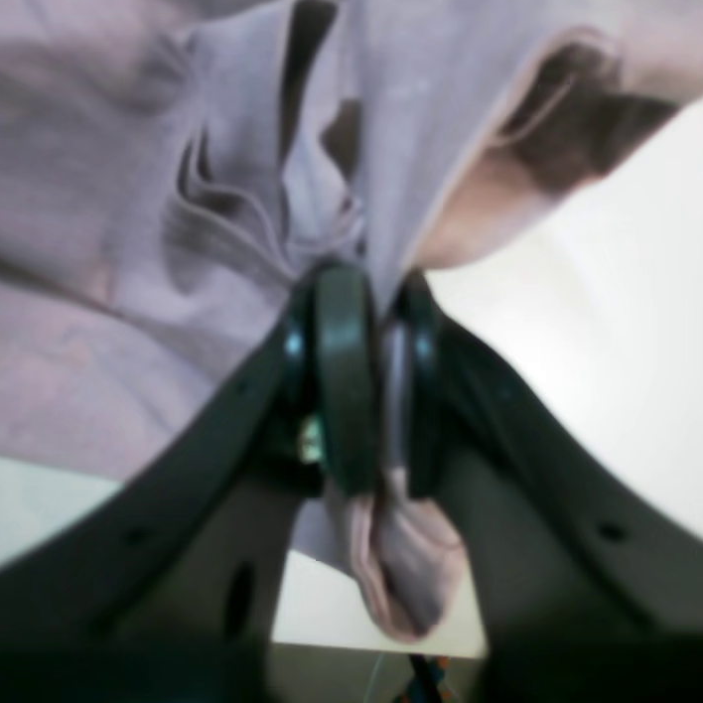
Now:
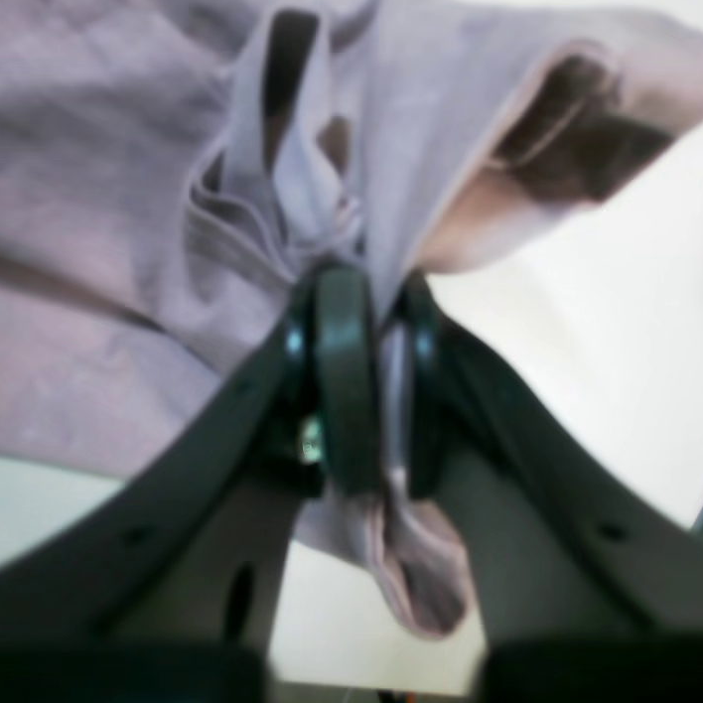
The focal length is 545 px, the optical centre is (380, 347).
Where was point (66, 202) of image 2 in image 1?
[35, 171]
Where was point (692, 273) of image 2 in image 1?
out of view
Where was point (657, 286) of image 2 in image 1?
[696, 241]
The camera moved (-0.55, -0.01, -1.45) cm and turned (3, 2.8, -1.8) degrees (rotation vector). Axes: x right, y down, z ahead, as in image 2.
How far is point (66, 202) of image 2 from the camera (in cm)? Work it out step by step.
Match in image 1: (35, 171)
Lens distortion: small
With the camera's turn undone = (35, 171) rotated by (-3, -2.8, 1.8) degrees = (8, 186)
Disparity in x = 8 - 66 = -58 px
Pixels from centre = 8 - 380 = -372 px
Depth = (focal length * move right - pixels from centre * move ahead) / disparity = (545 * (-0.55) - (-372) * (-1.45)) / (-58) = (-299.75 - 539.4) / (-58) = -839.15 / (-58) = 14.5 cm
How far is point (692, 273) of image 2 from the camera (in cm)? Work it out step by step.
Match in image 1: out of view, so can't triangulate
Depth by eye: about 22.5 cm
